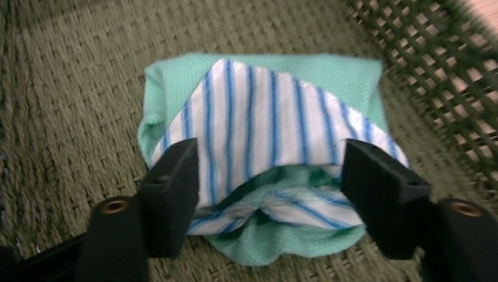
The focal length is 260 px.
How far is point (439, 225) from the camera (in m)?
0.061
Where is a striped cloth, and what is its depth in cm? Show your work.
Position in the image: (264, 121)
Edge pixels: (183, 107), (349, 227)
Size in pixels = √((349 - 183)² + (227 - 107)²) = 205 px
Real size ≈ 11.2 cm
Depth = focal length · real size / size in pixels = 260 · 11.2 / 205 = 14.2 cm
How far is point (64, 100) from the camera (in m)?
0.187
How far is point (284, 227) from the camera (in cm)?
13.5
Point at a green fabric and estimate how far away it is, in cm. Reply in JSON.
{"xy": [347, 75], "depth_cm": 15.8}
